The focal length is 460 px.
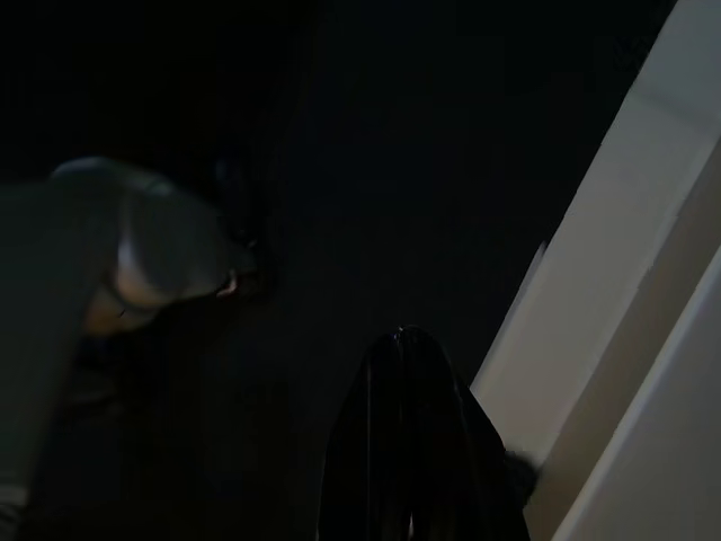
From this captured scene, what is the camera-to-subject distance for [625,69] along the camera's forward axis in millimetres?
649

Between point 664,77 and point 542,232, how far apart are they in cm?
28.1

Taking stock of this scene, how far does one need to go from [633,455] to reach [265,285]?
0.517 m

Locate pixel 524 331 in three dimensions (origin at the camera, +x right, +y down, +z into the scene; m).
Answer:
(0.239, 0.097, 0.665)

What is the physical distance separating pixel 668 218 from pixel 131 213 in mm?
696

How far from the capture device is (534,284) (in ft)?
2.139

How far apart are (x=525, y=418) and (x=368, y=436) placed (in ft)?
2.296

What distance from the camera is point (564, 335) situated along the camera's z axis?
67.8 cm

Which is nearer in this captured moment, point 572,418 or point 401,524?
point 401,524

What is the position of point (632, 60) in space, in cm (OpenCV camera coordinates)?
(39.0, -29.7, 64.7)

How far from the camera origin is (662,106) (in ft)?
2.159

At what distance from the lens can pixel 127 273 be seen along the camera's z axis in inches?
11.43

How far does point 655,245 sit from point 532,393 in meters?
0.284

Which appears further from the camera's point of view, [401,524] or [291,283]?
[291,283]

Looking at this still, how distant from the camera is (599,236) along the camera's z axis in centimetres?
67.6

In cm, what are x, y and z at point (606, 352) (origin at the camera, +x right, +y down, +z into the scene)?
(35.6, 12.6, 65.5)

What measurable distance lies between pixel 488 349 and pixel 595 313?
17.3 centimetres

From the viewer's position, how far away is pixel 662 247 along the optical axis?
0.643 metres

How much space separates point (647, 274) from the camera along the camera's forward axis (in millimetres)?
658

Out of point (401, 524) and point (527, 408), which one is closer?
point (401, 524)

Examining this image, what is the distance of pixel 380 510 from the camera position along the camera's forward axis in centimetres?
6.4
